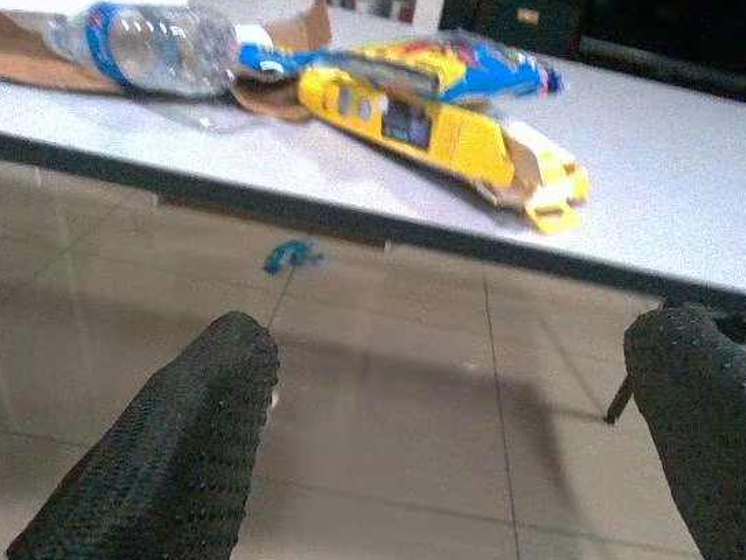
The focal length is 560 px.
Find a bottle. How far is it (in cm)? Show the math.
Position in the image: (176, 49)
Endpoints: (42, 34), (236, 58)
Apparent size = √((236 - 42)² + (58 - 34)²) = 195 px
True size ≈ 12.7 cm
Distance = focal length × true size / apparent size = 560 × 12.7 / 195 = 36.5 cm
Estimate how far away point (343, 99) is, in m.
0.360
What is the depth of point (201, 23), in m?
0.337
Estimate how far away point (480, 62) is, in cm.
34.5
